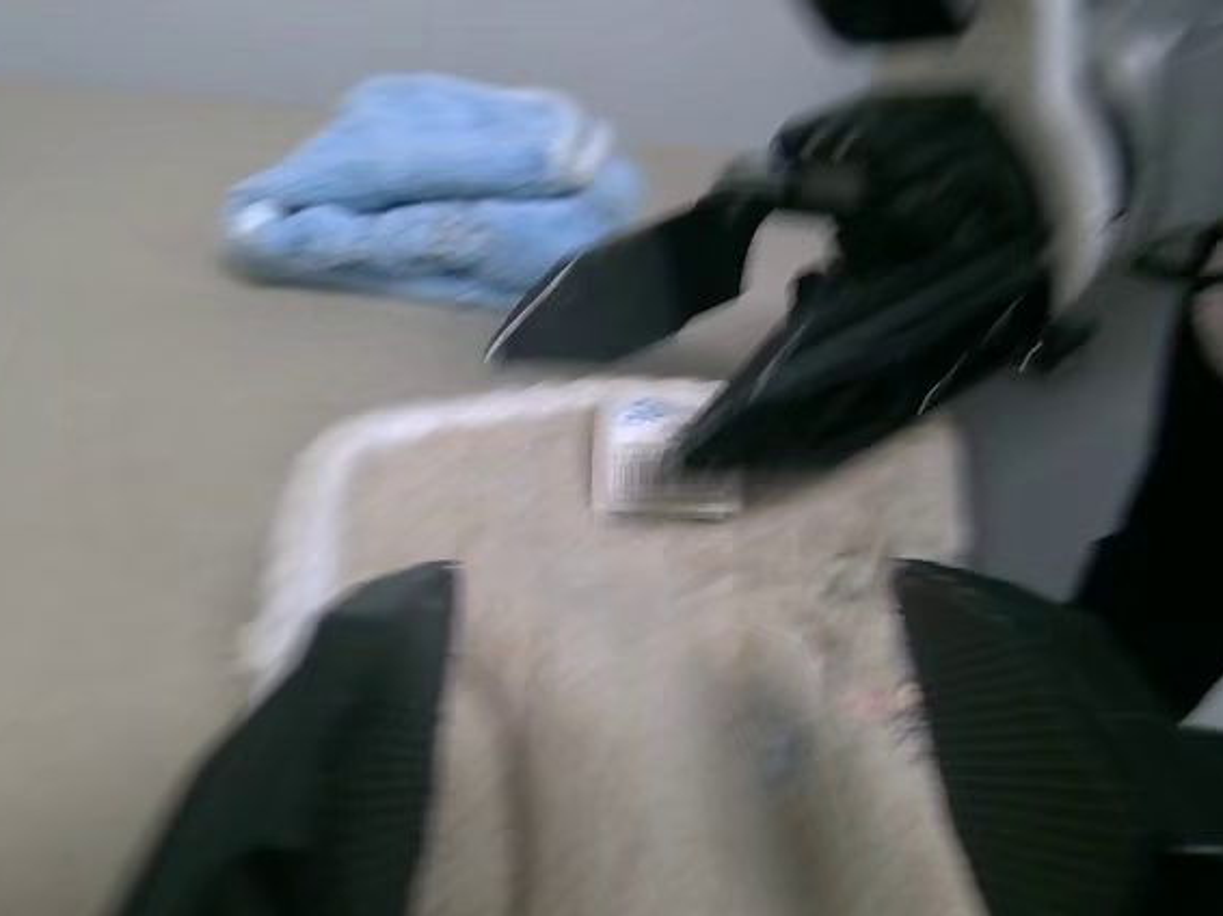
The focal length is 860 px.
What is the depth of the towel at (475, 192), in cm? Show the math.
Physical size ≈ 15.0 cm
Edges: (272, 168), (634, 212)
Apparent size = √((634 − 272)² + (212 − 168)²) = 365 px
Depth = focal length × physical size ÷ apparent size = 860 × 15.0 ÷ 365 = 35.3 cm
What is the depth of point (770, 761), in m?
0.118
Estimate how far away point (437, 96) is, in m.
0.387
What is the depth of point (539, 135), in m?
0.357
